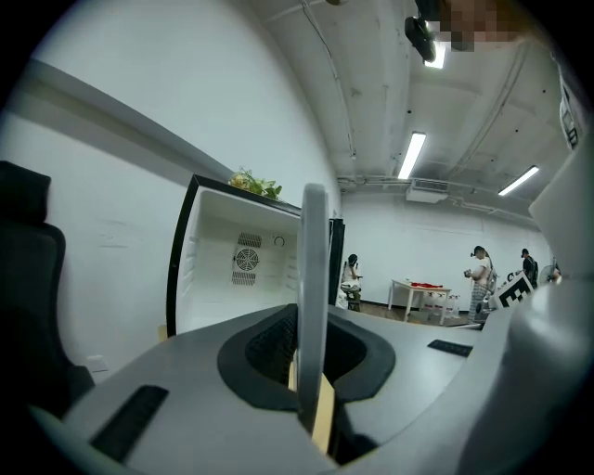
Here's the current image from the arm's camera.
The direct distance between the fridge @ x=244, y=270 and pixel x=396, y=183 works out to 385 cm.
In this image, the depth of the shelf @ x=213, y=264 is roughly 44 cm.
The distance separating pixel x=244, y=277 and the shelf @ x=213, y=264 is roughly 12 cm.
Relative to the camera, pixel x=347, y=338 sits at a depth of 6 cm.
